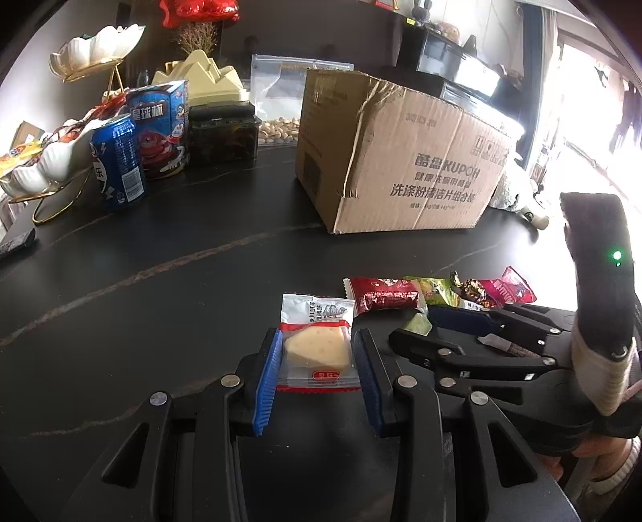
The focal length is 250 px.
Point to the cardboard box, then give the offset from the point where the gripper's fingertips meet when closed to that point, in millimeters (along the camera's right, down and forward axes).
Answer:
(401,153), offset (71, -136, 51)

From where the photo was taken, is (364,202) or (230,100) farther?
(230,100)

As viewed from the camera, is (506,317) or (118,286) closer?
(506,317)

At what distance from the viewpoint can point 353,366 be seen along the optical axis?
119 millimetres

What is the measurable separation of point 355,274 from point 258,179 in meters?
0.19

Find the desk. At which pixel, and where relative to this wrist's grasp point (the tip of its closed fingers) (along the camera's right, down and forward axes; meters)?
(120, 281), offset (-0.174, -0.027, 0.038)

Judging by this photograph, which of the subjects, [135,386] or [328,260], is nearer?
[135,386]

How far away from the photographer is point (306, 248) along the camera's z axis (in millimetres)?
229

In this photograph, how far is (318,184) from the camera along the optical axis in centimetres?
24.9

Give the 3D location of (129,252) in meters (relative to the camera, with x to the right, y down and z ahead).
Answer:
(-0.186, -0.020, 0.191)

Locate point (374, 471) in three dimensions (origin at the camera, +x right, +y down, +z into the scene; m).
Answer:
(0.034, 0.119, 0.110)

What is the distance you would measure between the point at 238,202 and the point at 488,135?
28.7cm

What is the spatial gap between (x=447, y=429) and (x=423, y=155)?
0.21 meters

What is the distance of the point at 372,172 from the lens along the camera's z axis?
192mm

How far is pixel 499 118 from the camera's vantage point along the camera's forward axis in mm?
1249

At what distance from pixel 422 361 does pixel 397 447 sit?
0.06m

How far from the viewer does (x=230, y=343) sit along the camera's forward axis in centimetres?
15.5

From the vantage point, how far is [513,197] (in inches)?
14.99

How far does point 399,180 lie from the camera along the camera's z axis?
20.6cm
